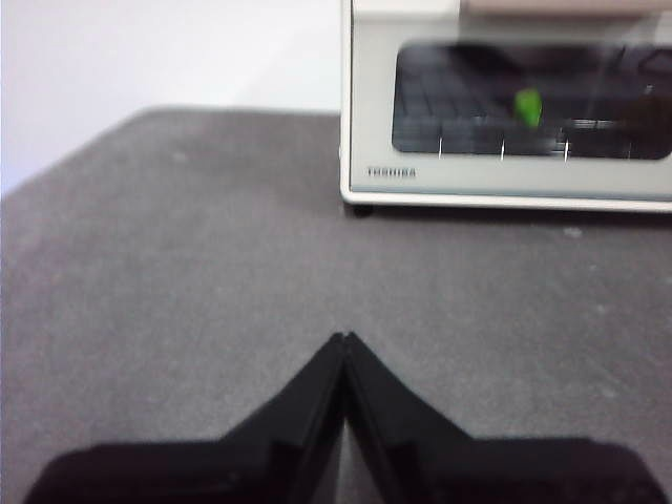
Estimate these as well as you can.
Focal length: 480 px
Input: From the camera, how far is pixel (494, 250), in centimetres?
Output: Roughly 40.0 centimetres
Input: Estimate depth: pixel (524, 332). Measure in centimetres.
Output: Roughly 31.4 centimetres
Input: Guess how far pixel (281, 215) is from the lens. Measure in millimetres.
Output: Roughly 451 millimetres
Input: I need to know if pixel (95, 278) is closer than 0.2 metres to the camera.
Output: No
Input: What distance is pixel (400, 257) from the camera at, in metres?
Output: Roughly 0.389 metres
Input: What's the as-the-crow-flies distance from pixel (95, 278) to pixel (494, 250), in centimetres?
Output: Roughly 31.7 centimetres
